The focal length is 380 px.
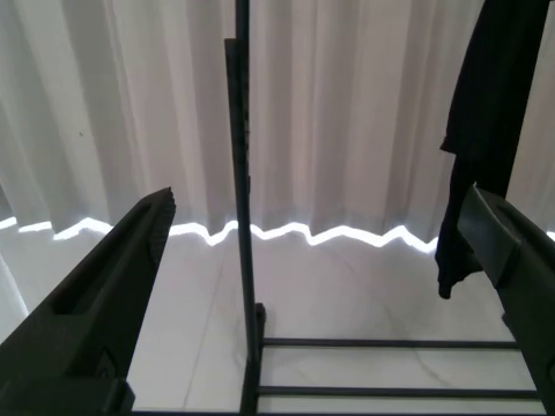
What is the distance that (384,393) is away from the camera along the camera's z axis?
34.90 inches

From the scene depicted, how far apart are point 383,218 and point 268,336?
1.926 ft

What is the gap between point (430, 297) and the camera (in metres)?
1.123

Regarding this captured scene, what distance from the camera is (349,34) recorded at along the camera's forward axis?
100.4 cm

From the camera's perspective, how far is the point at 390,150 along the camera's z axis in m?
1.183

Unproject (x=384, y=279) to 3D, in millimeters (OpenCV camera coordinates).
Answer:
(341, 227, 1185)

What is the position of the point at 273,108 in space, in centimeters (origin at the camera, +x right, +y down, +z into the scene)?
(-1.1, -29.9, 112.6)

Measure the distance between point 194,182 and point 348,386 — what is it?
77.8 centimetres

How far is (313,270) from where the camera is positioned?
1217 millimetres

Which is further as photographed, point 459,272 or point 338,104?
point 338,104

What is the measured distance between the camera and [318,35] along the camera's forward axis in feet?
3.316

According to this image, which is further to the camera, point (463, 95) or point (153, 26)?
point (153, 26)

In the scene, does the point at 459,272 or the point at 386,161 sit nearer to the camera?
the point at 459,272

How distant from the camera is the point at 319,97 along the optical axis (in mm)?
1101

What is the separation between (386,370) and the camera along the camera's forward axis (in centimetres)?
93.9

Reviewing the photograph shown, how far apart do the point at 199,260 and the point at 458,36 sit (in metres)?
1.012

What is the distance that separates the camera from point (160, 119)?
1.155 metres

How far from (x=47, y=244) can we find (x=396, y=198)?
1.209m

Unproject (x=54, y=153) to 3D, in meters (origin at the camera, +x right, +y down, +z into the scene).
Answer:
(-0.715, -0.177, 1.218)

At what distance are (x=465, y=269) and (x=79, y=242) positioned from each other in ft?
3.958

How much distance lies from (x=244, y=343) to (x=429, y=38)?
957 mm
